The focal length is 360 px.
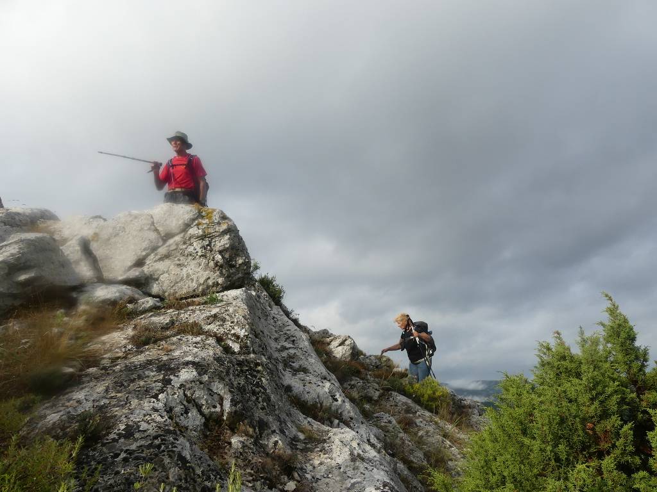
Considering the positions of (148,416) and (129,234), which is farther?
(129,234)

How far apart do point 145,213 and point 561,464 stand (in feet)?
31.9

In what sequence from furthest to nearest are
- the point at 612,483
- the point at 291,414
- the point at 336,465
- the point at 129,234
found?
the point at 129,234 > the point at 291,414 > the point at 336,465 > the point at 612,483

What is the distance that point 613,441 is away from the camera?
4004mm

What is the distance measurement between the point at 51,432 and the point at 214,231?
553cm

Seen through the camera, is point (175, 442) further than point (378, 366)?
No

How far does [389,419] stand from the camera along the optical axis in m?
8.87

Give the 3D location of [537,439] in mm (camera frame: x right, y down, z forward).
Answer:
(2490, 2306, 4250)

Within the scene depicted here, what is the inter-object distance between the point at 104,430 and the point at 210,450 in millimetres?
1127

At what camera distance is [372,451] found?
212 inches

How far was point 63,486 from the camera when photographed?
2.26 m

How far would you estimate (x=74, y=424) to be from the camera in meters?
3.75

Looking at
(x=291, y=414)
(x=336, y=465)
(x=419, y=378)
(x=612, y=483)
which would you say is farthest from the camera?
(x=419, y=378)

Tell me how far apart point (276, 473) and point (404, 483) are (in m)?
2.80

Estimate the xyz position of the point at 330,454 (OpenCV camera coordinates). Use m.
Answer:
(0.03, 2.99, 5.11)

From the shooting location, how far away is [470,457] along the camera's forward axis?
5207mm

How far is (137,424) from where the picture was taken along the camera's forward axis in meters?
3.85

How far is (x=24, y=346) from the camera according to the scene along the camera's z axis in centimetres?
509

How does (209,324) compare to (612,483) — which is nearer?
(612,483)

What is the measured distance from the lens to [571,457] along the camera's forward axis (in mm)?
4086

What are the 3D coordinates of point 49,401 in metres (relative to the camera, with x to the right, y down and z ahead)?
(-3.28, 1.84, 4.19)

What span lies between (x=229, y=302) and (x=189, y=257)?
1780 millimetres

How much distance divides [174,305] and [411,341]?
28.6 ft
